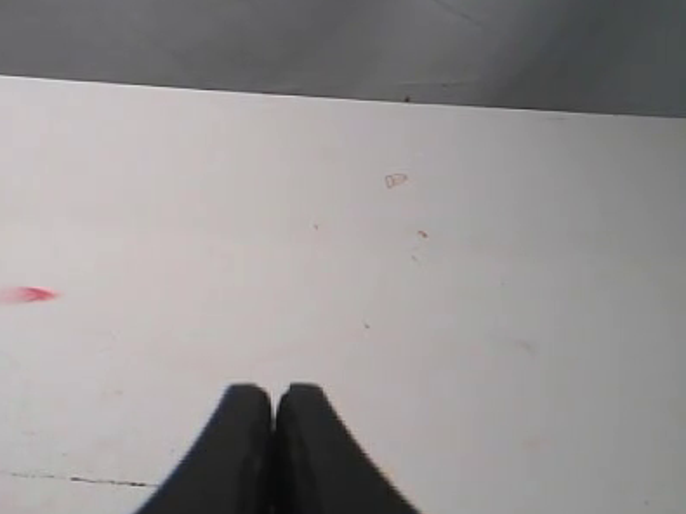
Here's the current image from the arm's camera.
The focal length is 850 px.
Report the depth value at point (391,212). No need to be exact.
Looks like 53 cm.
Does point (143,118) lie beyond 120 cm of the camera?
no
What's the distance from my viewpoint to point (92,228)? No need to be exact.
About 49 cm.
